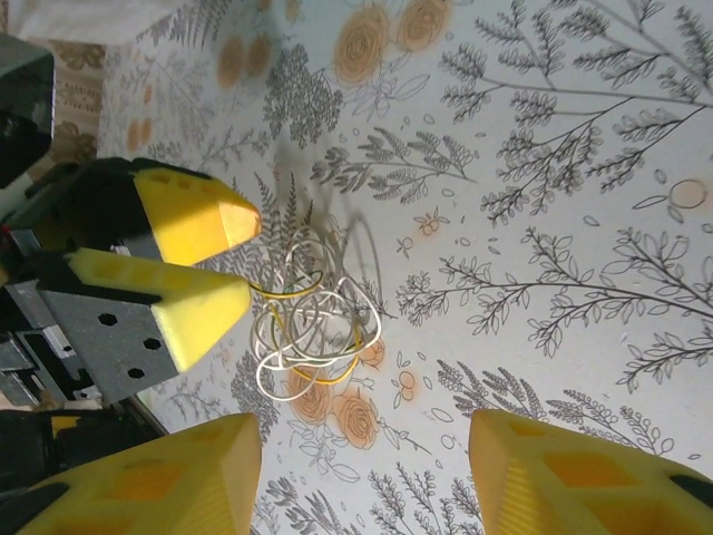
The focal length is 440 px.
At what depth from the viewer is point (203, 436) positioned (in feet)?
0.26

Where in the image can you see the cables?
(314, 334)

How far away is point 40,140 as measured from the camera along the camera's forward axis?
0.17m

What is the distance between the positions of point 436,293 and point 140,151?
15.95 inches

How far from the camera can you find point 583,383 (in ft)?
0.49

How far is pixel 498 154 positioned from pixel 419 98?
52mm

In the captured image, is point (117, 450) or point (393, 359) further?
point (117, 450)

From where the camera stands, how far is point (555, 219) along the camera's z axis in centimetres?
15.9

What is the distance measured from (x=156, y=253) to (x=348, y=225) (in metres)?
0.10

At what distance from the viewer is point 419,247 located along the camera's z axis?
0.20 meters

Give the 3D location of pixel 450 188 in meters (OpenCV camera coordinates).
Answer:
(0.040, -0.034, 0.191)

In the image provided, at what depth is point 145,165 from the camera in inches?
8.54

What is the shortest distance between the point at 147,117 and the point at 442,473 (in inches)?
17.55

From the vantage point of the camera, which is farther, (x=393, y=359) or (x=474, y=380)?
(x=393, y=359)

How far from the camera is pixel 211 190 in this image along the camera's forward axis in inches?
8.68

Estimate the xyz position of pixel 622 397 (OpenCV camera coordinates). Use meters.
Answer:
(0.086, 0.043, 0.141)

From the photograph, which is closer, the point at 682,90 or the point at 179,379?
the point at 682,90

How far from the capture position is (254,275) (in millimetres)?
299
